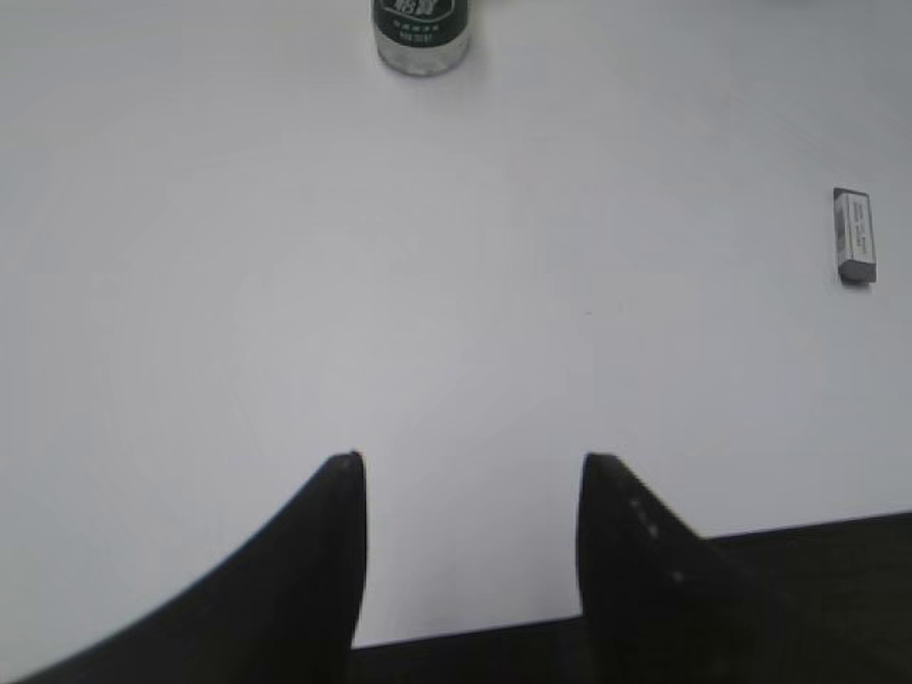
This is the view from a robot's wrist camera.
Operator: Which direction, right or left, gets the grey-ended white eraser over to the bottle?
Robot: left
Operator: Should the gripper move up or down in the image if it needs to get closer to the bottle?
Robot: up
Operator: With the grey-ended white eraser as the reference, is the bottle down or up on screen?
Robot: up
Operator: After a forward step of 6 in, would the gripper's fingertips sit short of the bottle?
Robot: Yes
